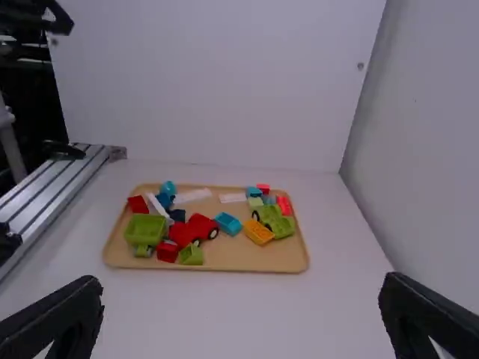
Measured sideways from the fingers, the position of the green box-like block at column 190, row 256 is 8.9 cm left.
The forward distance from the fingertips along the gripper's pointing direction to the green box-like block at column 190, row 256 is 33.4 cm.
